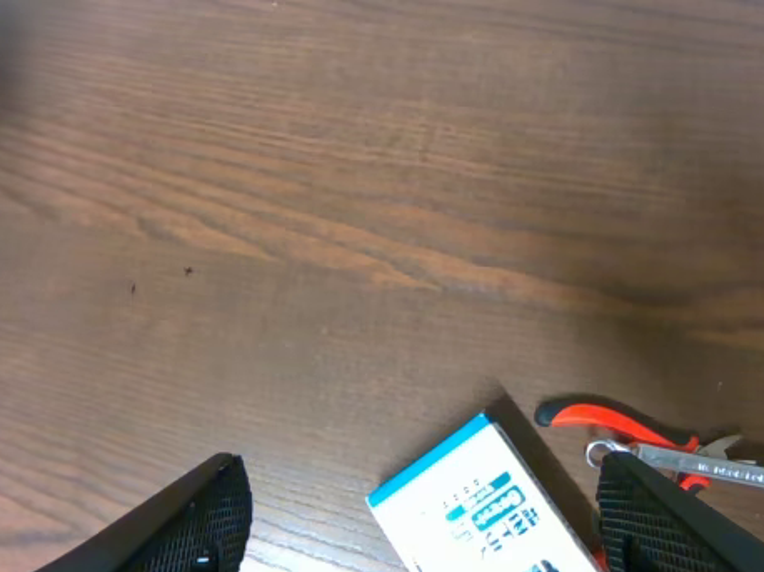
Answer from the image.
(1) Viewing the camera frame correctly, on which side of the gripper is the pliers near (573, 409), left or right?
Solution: right
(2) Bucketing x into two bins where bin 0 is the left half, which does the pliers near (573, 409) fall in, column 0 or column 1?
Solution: column 1
